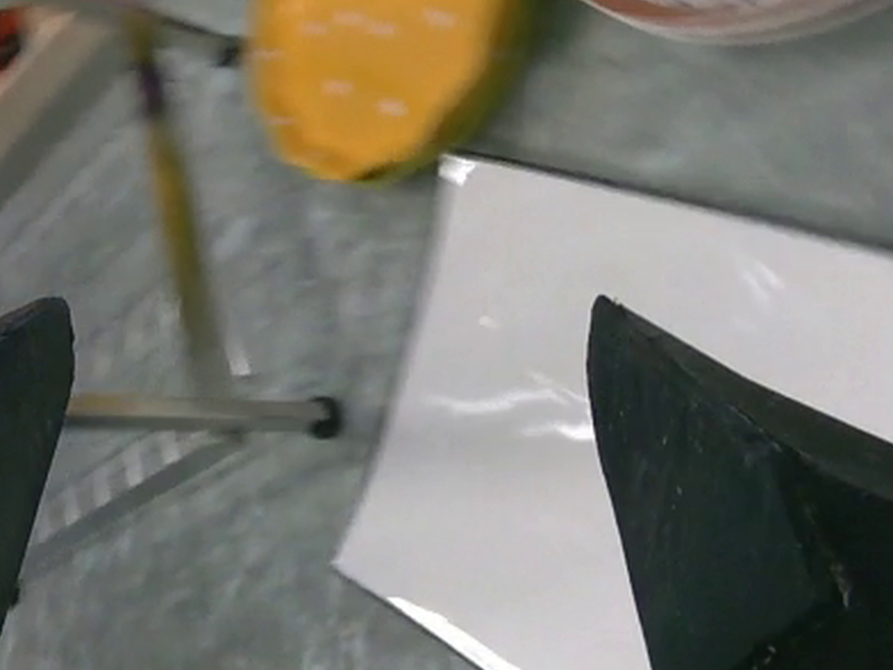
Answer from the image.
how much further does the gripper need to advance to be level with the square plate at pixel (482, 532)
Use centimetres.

6.3 cm forward.

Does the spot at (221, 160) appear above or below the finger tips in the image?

The spot at (221, 160) appears above the finger tips in the image.

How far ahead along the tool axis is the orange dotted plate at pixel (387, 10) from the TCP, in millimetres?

About 299 mm.

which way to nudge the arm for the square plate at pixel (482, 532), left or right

Right, no doubt.

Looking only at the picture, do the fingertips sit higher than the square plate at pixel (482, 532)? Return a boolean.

True.

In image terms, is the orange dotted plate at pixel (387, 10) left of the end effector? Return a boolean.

False

